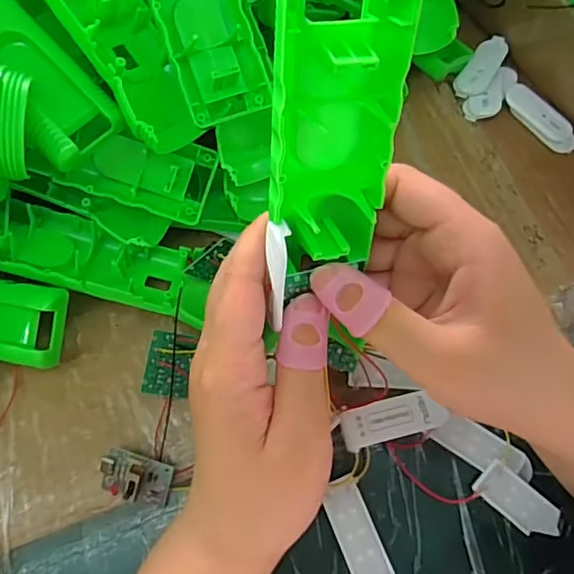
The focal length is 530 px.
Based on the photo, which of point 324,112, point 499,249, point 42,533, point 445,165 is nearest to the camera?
point 324,112

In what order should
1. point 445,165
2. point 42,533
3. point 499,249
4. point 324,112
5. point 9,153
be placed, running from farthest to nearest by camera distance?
point 445,165
point 42,533
point 9,153
point 499,249
point 324,112

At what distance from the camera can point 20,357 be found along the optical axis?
26.8 centimetres

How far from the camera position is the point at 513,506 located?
11.11 inches

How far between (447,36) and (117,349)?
270 mm

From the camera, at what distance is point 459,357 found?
18.8 cm

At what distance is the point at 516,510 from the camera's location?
11.09 inches

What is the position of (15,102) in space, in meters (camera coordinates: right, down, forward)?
(-0.116, -0.079, 0.216)

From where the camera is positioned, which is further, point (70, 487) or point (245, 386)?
point (70, 487)

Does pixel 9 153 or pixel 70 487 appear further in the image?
pixel 70 487

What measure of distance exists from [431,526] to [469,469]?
0.116ft

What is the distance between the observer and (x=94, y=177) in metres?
0.272

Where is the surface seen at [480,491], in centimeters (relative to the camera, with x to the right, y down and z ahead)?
(9.8, 10.3, 28.4)

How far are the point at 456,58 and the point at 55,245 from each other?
0.288m

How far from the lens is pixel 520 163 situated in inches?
13.31

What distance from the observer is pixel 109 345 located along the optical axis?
1.006 ft

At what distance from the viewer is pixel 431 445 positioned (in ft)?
0.975

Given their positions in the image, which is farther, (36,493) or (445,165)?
(445,165)

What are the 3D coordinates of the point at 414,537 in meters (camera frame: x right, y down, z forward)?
(0.064, 0.127, 0.285)

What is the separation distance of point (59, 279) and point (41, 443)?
9.1 centimetres

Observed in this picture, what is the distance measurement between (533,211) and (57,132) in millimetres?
276

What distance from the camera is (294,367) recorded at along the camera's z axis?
20.2 centimetres

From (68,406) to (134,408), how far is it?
3.7 cm
